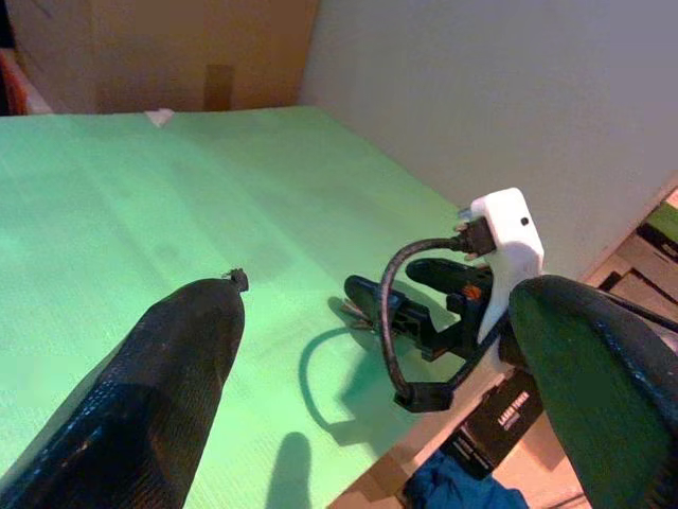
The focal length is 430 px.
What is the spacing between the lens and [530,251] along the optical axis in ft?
0.863

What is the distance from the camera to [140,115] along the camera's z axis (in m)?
0.505

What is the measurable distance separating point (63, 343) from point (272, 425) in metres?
0.138

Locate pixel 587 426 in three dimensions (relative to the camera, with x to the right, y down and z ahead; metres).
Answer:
(0.042, 0.029, 0.072)

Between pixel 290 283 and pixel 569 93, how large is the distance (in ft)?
1.227

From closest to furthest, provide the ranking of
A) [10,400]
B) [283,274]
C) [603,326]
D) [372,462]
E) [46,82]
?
[603,326] < [10,400] < [372,462] < [283,274] < [46,82]

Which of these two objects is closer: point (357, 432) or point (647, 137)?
point (357, 432)

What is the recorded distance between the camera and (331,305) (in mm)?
367

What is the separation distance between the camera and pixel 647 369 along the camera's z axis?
0.064 m

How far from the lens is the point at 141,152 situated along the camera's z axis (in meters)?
0.447

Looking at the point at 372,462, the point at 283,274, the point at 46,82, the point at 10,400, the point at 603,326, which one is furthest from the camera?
the point at 46,82

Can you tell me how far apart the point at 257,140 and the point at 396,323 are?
1.079 feet

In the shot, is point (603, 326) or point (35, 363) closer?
point (603, 326)

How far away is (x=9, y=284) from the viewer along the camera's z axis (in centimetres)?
27.9

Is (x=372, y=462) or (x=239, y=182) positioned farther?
(x=239, y=182)

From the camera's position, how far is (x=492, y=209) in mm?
251

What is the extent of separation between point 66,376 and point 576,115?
529 mm

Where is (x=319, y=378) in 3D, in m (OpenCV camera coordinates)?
(-0.016, 0.087, 0.307)

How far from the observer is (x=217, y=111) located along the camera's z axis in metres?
0.580

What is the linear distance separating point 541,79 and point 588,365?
1.647ft

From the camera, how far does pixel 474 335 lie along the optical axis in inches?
11.24

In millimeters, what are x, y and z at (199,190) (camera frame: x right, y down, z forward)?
(-142, -66, 429)

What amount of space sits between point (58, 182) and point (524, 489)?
38.71 inches
